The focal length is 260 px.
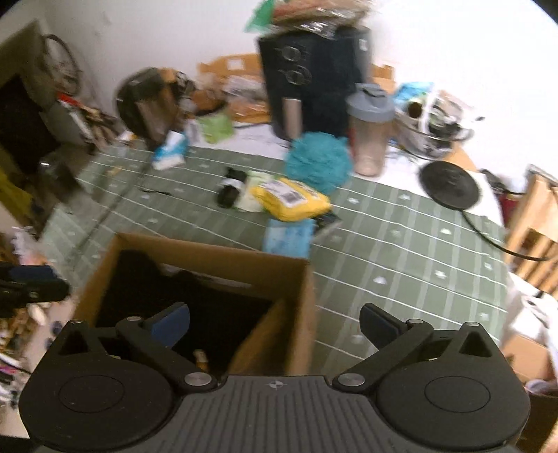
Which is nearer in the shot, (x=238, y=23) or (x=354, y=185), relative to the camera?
(x=354, y=185)

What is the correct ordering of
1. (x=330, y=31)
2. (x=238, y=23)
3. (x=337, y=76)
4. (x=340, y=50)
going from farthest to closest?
(x=238, y=23)
(x=337, y=76)
(x=340, y=50)
(x=330, y=31)

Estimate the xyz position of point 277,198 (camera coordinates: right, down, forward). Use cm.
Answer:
(0.5, -7.3, 42.9)

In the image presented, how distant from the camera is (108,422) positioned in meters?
0.036

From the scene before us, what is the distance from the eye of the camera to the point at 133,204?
60.6 centimetres

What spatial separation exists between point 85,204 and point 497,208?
1043mm

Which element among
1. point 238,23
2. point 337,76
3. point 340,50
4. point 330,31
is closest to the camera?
point 330,31

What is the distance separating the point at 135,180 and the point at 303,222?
0.538 meters

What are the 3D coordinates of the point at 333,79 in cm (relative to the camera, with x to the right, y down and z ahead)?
(11.9, -33.1, 44.8)

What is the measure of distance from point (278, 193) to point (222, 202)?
0.446 feet

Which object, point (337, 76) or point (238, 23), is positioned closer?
point (337, 76)

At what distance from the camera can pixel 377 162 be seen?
0.474 meters

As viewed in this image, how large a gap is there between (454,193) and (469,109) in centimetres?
24.0

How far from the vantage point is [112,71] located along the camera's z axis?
4.093ft

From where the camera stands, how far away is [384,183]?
504mm

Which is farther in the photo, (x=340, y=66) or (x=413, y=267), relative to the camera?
(x=340, y=66)

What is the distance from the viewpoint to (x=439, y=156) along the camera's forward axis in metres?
0.491

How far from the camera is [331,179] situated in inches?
18.45

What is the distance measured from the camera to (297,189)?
1.446 ft

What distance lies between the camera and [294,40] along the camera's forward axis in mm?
398

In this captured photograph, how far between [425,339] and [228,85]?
90.0 centimetres

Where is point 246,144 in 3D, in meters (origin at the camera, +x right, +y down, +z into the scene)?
(-0.078, -0.264, 0.669)

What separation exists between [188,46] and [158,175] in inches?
30.06
